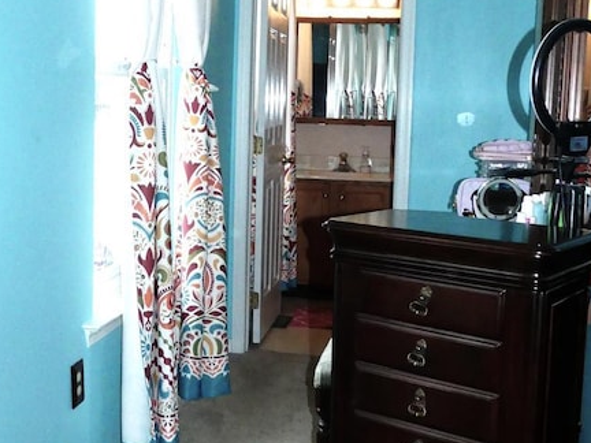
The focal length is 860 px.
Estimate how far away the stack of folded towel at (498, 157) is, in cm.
327.1
